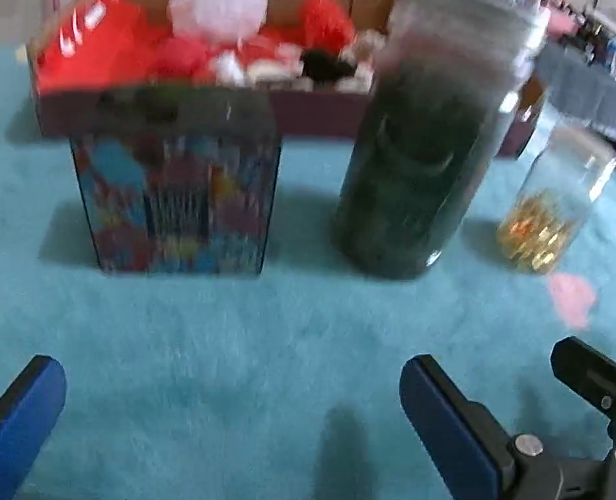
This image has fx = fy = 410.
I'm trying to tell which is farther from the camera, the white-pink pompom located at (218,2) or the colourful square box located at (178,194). the white-pink pompom
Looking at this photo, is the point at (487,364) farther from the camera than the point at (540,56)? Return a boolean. false
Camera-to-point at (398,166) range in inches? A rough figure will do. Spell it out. six inches
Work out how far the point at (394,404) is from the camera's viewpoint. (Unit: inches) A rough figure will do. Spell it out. five inches
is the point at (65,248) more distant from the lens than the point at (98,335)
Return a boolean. true
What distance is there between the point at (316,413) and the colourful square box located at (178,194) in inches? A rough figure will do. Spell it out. three inches
